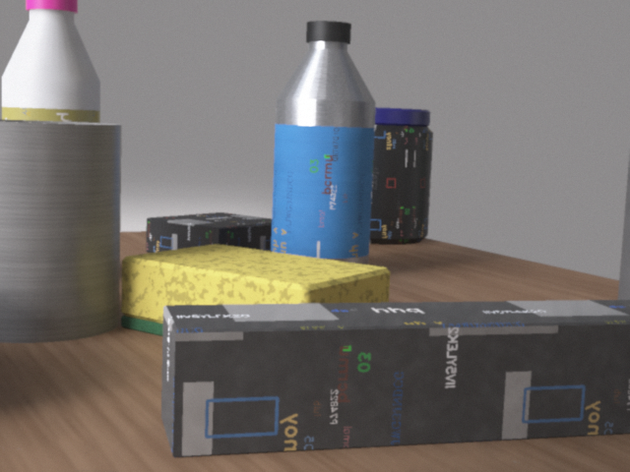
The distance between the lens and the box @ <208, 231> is 672 mm.
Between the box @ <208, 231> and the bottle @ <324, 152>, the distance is 116 mm.
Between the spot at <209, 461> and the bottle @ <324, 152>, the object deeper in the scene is the bottle @ <324, 152>.
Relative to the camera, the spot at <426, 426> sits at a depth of 310 mm.
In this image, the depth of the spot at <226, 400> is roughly 292 mm.
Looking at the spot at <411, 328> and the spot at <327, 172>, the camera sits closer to the spot at <411, 328>.
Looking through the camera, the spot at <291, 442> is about 299 mm away.
